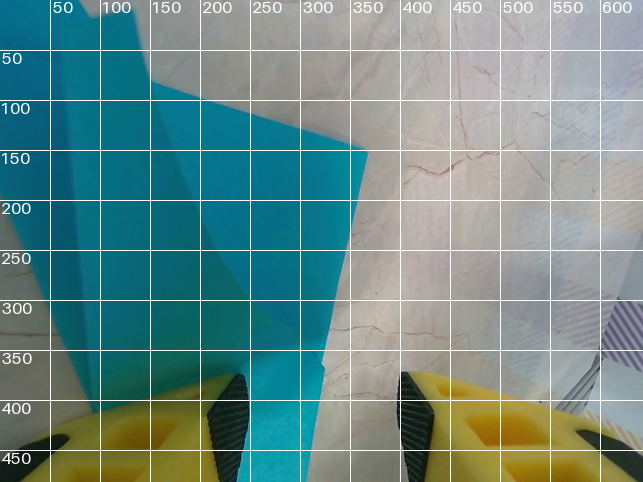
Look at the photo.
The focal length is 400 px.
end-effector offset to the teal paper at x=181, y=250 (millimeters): left by 25; up by 40; back by 5
